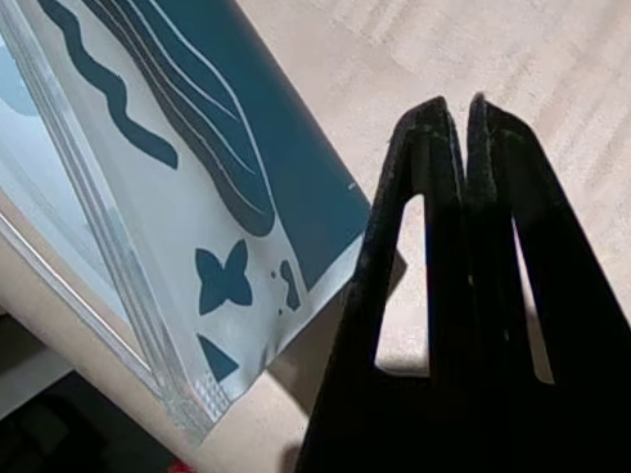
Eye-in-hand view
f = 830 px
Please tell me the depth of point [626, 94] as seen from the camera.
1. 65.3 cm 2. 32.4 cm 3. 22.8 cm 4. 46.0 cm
3. 22.8 cm
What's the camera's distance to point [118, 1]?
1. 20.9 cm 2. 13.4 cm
2. 13.4 cm
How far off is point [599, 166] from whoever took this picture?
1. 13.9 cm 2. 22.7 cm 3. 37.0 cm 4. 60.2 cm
2. 22.7 cm
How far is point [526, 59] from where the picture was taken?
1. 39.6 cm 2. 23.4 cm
2. 23.4 cm
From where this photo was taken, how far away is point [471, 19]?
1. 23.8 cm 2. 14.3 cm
1. 23.8 cm
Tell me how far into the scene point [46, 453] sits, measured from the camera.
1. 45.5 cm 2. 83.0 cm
2. 83.0 cm
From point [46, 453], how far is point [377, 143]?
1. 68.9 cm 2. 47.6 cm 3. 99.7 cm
1. 68.9 cm
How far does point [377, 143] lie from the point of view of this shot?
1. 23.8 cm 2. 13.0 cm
1. 23.8 cm
